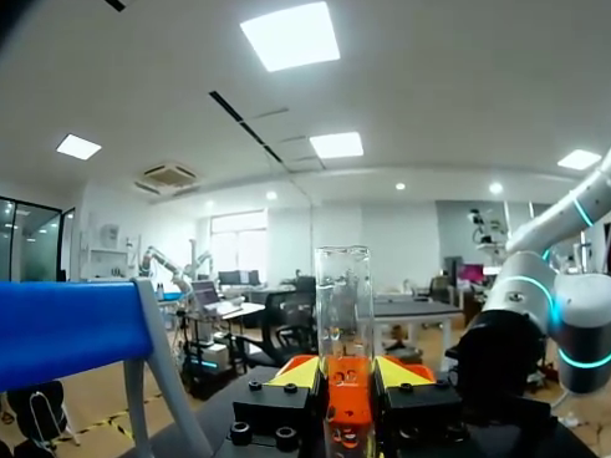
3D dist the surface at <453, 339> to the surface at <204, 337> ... 3.4 metres.
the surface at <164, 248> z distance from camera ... 5.0 metres.
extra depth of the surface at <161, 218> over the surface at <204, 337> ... 2.4 metres.
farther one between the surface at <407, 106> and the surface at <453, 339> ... The surface at <453, 339>.
